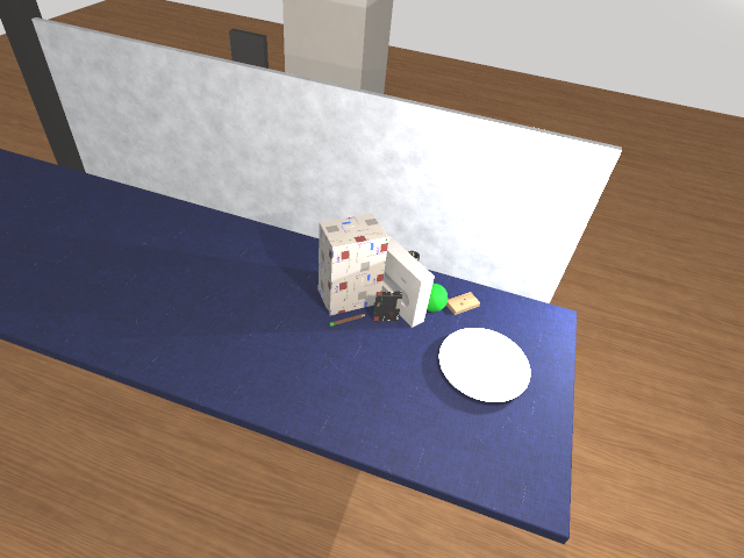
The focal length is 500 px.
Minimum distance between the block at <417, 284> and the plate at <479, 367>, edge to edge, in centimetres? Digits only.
7.4
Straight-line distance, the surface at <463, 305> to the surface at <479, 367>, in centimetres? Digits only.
18.0
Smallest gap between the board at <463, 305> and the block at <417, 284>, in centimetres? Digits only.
8.0
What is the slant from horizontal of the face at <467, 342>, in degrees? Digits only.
18
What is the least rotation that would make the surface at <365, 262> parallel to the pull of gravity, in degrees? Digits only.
0
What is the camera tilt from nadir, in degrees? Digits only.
47
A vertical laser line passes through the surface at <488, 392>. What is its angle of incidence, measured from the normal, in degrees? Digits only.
18
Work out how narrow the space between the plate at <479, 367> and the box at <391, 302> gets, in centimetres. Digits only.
12.0
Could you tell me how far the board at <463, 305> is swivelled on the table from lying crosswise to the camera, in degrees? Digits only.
28
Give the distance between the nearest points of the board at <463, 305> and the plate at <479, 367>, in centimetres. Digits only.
5.9
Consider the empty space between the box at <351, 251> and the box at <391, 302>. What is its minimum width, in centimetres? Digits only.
3.5
